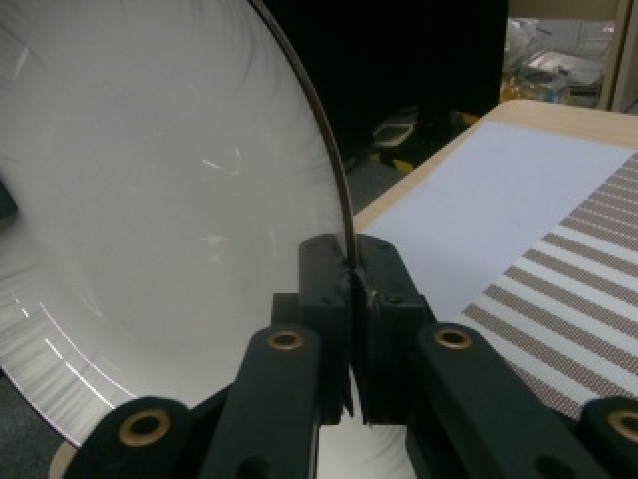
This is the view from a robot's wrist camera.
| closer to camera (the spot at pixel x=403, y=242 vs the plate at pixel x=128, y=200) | The plate at pixel x=128, y=200 |
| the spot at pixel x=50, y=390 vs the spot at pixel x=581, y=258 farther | The spot at pixel x=581, y=258 |
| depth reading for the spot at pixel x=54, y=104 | 153 millimeters |
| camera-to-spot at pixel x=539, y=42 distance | 1973 millimeters |
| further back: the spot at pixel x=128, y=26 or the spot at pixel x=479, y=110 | The spot at pixel x=479, y=110 |
